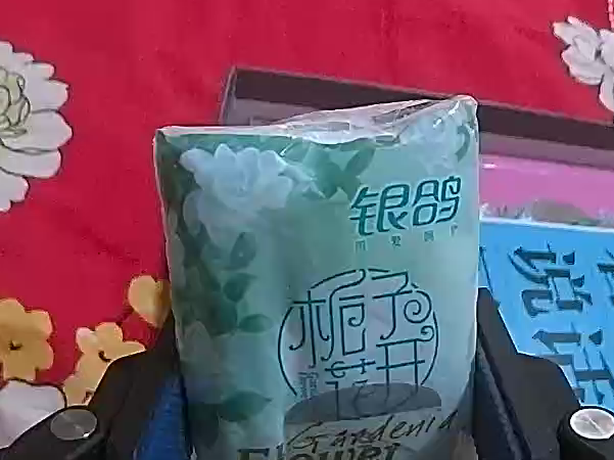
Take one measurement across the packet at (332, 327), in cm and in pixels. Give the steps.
True size ≈ 4.5 cm
Edge pixels: (178, 344), (474, 312)
Size in pixels = √((474 - 178)² + (344 - 312)²) = 298 px
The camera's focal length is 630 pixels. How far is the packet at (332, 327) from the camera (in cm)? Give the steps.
Depth = focal length × true size / size in pixels = 630 × 4.5 / 298 = 9.5 cm
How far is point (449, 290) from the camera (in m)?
0.092
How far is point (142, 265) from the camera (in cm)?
22.6
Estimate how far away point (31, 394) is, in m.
0.177
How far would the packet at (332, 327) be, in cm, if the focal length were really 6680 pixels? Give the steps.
Depth = focal length × true size / size in pixels = 6680 × 4.5 / 298 = 100.9 cm
